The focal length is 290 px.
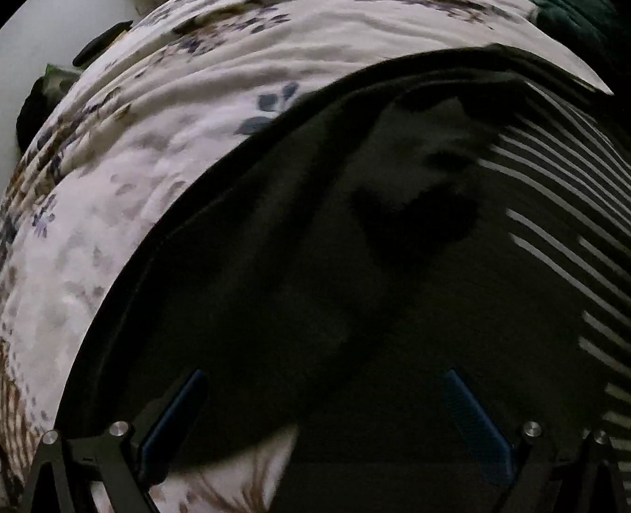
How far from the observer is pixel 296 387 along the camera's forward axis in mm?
133

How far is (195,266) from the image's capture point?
162mm

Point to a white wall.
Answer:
(32, 61)

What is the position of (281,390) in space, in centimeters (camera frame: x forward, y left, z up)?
(13.4, 1.8, -6.8)

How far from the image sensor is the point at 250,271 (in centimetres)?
15.5

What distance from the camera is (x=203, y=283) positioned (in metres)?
0.158

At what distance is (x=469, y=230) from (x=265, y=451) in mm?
170

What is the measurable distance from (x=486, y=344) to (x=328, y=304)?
0.088m

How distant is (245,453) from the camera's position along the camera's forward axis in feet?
0.417

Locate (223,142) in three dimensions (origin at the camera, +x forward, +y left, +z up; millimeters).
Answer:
(208, 73, 92)

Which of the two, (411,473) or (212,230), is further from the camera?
(212,230)

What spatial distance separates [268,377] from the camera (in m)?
0.138

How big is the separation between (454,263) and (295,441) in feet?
0.425

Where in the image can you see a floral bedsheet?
(158,121)

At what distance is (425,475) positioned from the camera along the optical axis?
4.18 inches

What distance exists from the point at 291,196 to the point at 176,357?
115 mm

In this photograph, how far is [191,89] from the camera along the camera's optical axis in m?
0.232
